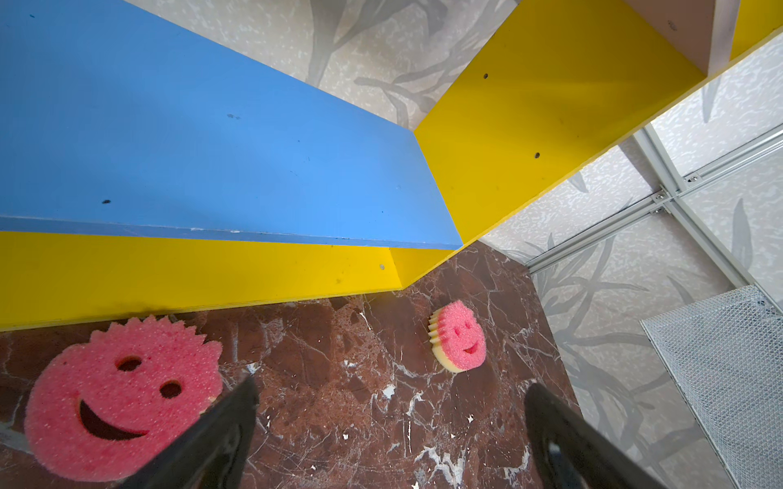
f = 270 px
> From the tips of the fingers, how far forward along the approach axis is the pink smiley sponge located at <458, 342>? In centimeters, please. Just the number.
26.0
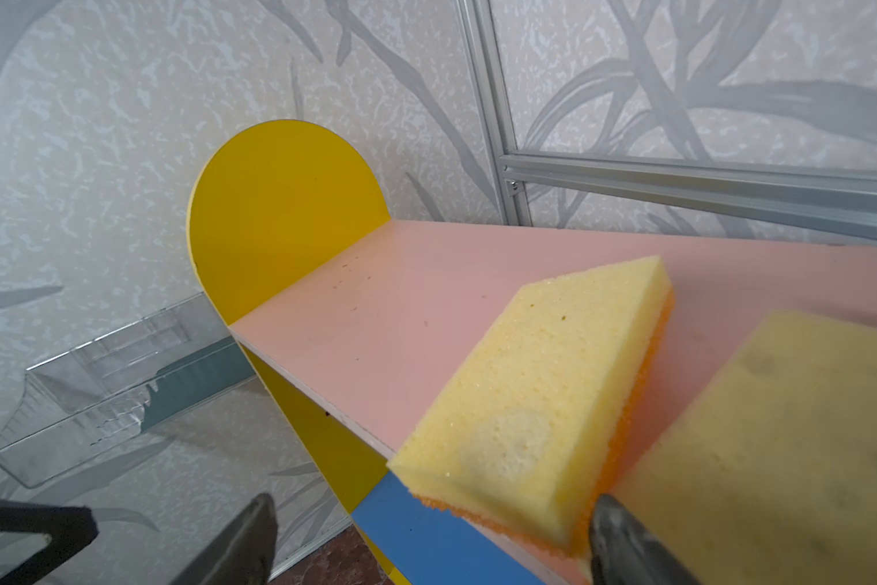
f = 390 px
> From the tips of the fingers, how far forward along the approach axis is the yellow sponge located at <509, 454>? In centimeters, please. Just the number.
2.2
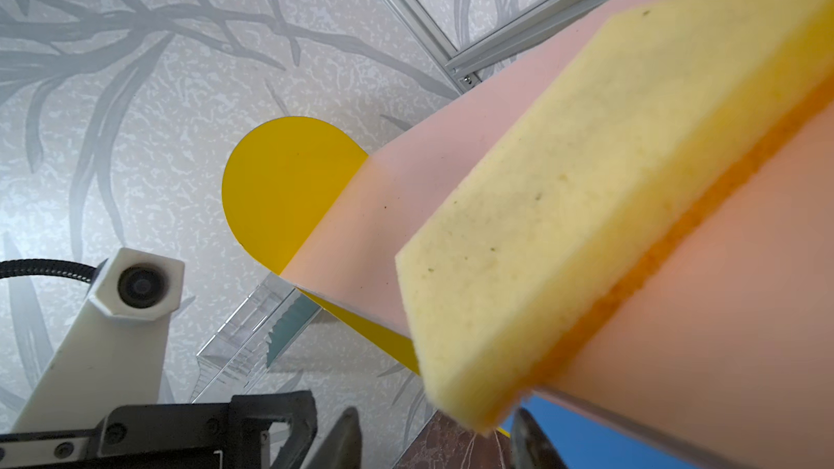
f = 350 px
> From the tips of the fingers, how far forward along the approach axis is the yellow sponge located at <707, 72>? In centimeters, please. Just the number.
2.0
